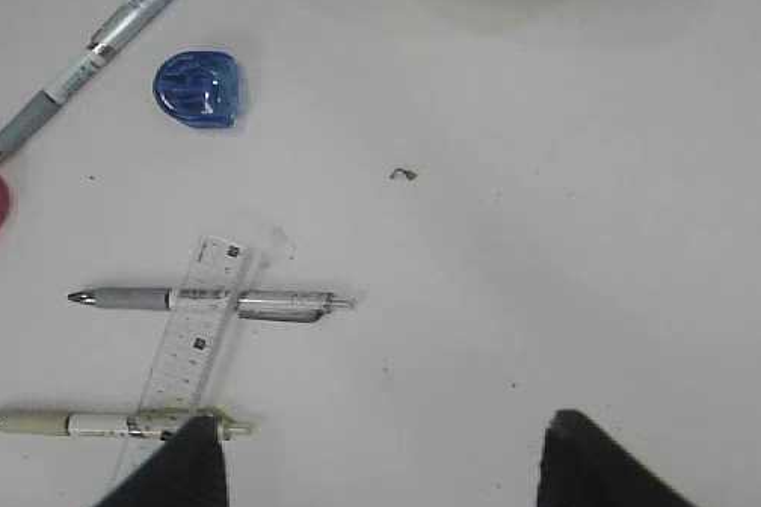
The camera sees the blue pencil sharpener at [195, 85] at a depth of 38 cm.
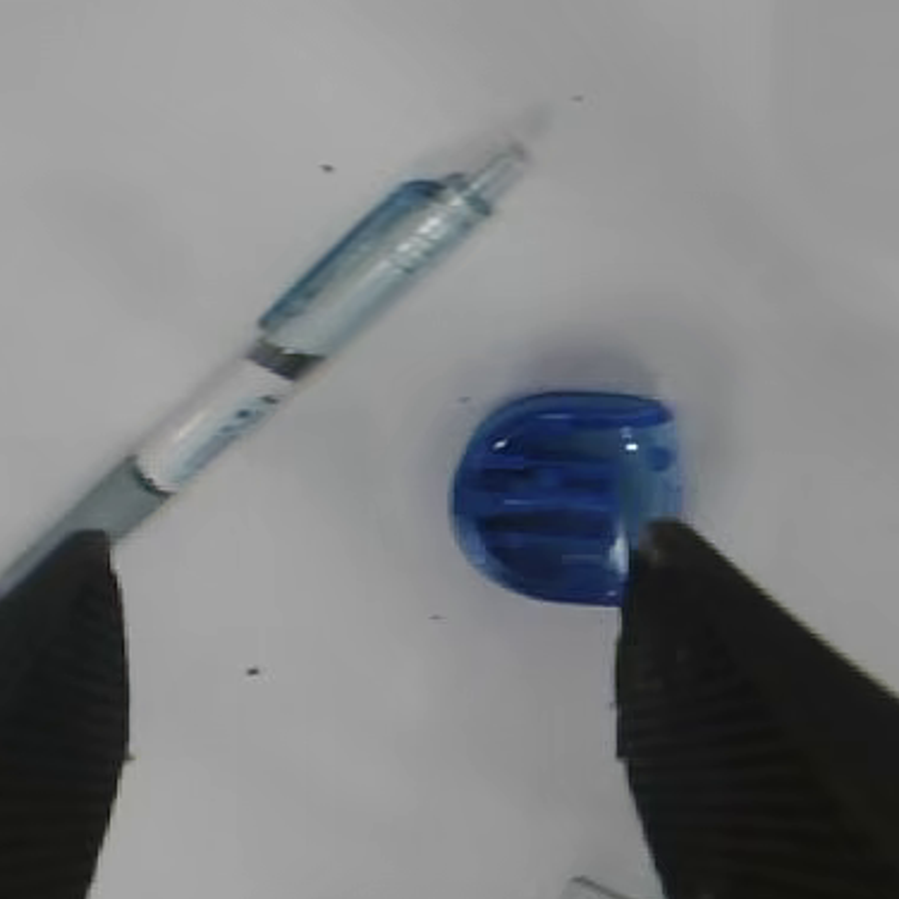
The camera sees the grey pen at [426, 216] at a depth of 22 cm.
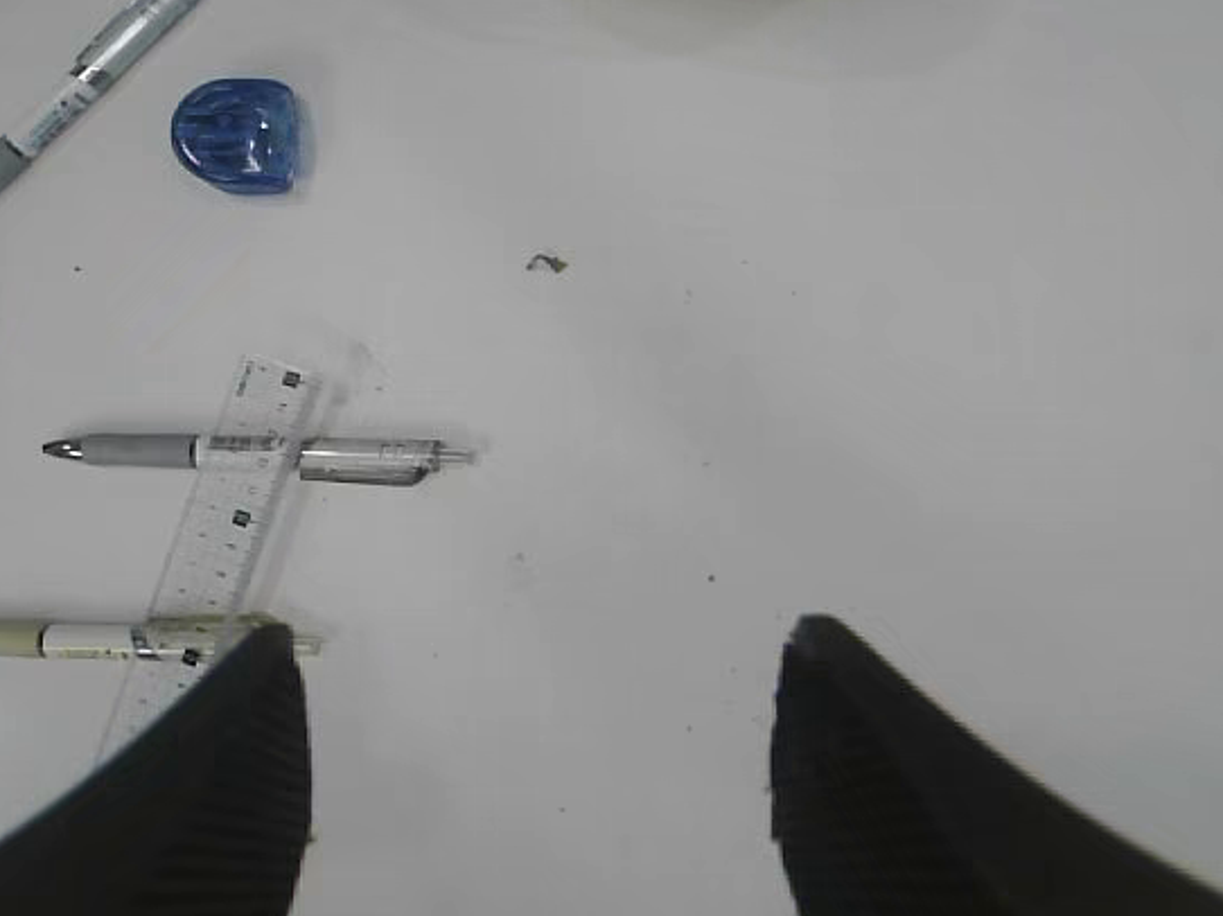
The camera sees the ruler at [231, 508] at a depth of 38 cm.
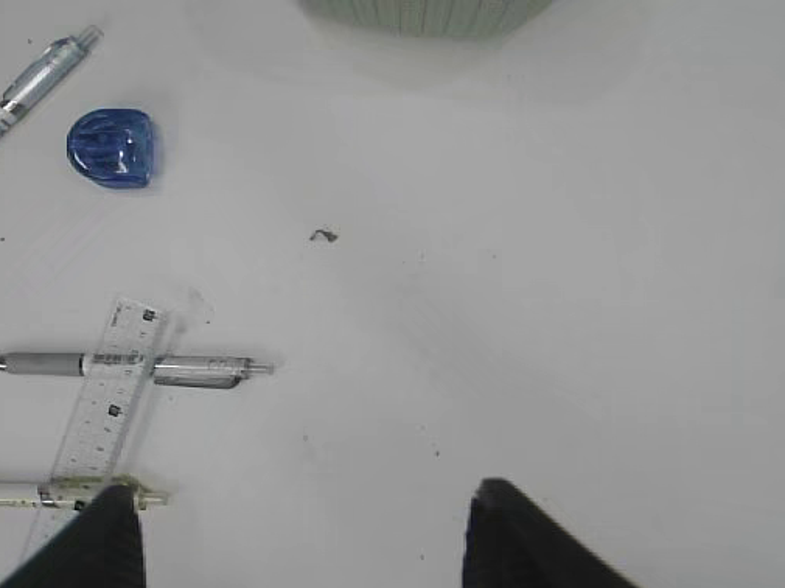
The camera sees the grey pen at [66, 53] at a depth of 39 cm.
